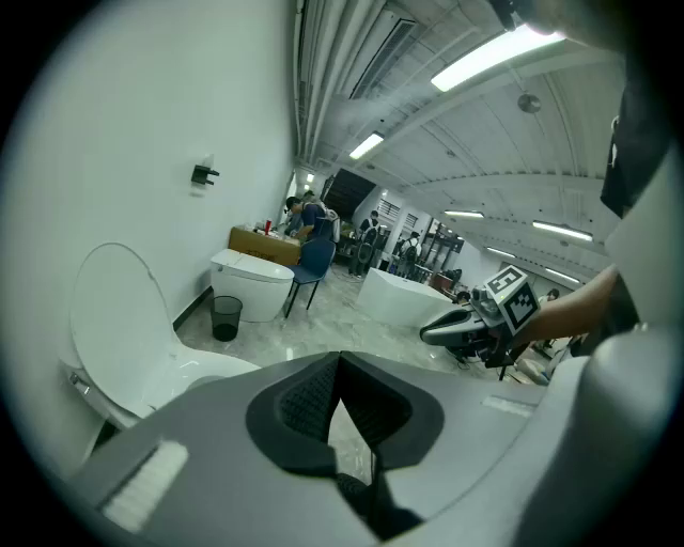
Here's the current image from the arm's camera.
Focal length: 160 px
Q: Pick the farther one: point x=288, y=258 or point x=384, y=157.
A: point x=384, y=157
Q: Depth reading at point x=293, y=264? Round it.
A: 1.8 meters
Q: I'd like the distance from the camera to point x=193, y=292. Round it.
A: 1.0 meters
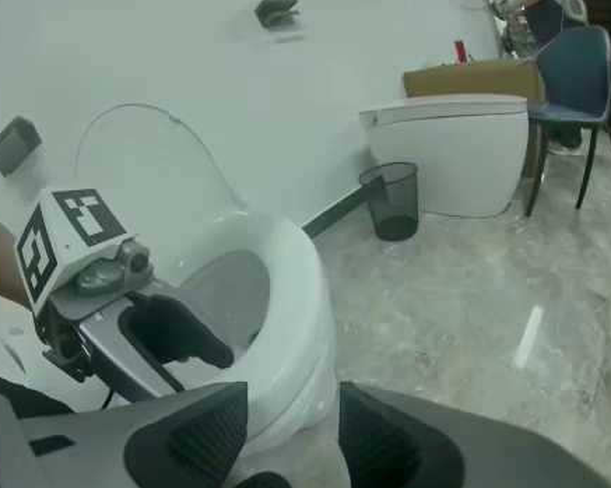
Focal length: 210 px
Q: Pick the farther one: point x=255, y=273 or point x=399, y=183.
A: point x=399, y=183
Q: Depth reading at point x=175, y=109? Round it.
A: 0.7 meters
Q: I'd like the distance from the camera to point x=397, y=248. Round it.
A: 0.8 meters
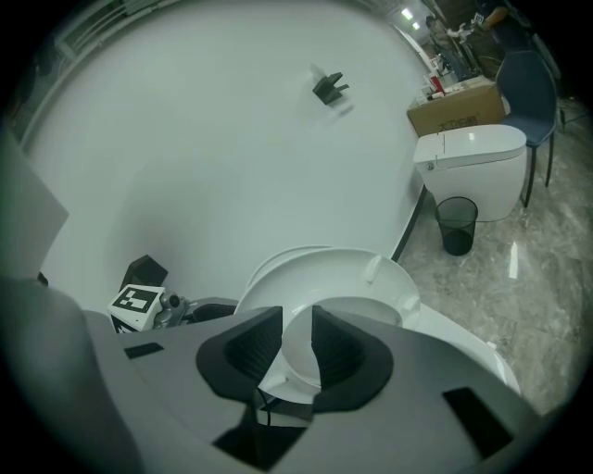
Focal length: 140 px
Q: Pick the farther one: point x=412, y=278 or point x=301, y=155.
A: point x=412, y=278
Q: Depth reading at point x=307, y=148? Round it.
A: 0.5 meters
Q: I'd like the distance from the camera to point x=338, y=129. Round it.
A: 0.6 meters
